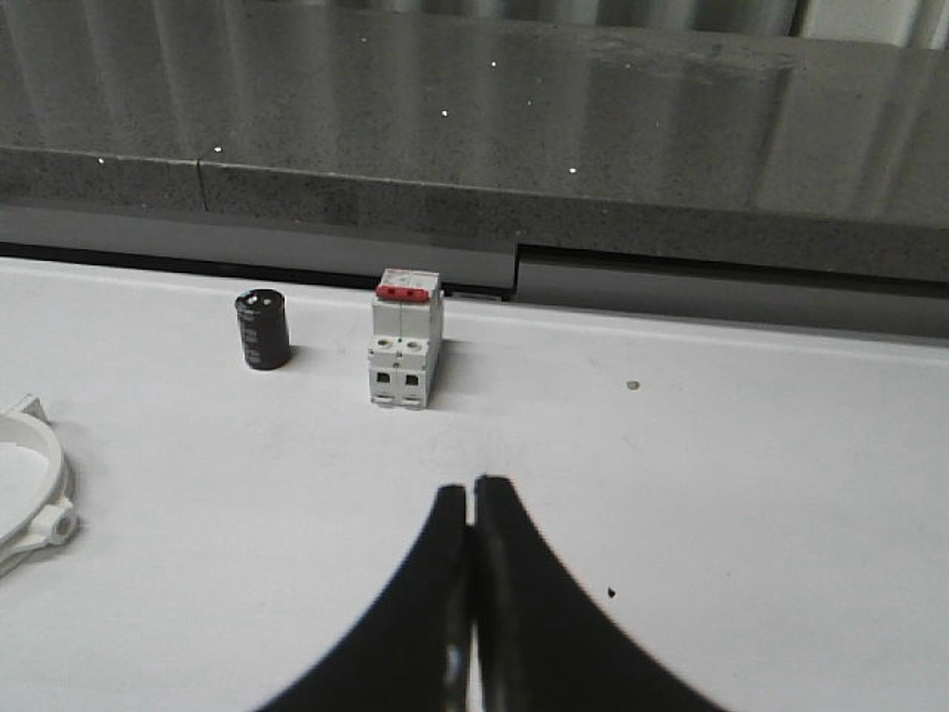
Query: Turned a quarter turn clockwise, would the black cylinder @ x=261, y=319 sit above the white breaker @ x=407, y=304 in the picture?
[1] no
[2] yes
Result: 2
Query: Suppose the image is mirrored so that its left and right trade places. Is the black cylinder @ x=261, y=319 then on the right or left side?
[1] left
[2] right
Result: 2
